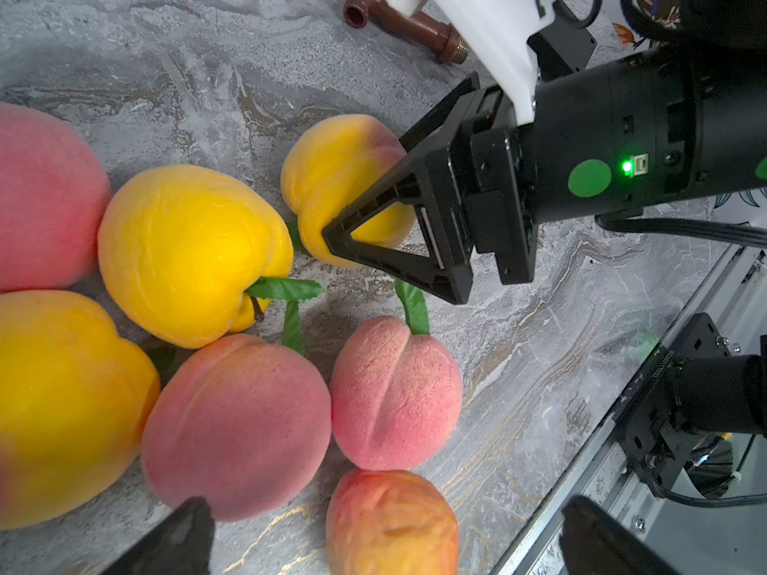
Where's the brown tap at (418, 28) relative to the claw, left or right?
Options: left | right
right
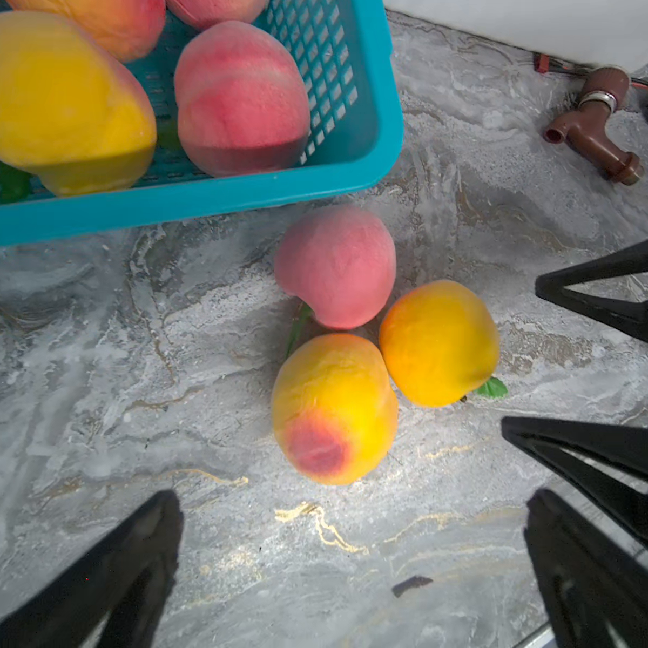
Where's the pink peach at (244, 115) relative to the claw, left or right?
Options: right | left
left
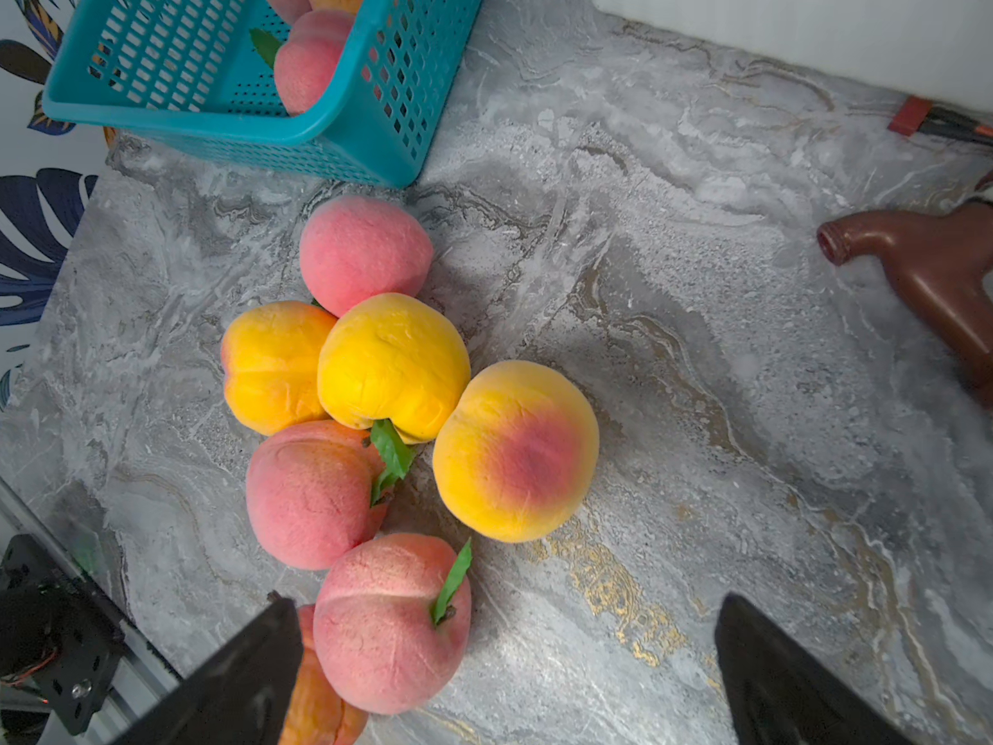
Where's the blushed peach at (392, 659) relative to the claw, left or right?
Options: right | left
left
